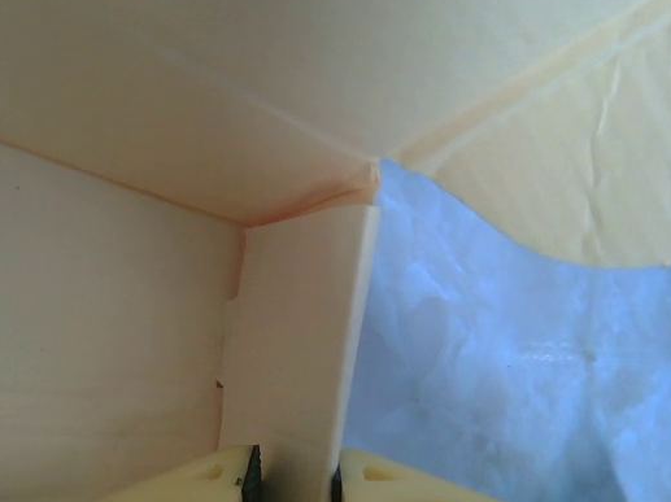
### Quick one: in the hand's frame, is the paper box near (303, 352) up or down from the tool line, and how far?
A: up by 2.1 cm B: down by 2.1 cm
A

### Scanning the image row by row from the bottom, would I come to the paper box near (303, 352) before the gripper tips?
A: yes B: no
B

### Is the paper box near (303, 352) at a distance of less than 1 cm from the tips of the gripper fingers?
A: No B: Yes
A

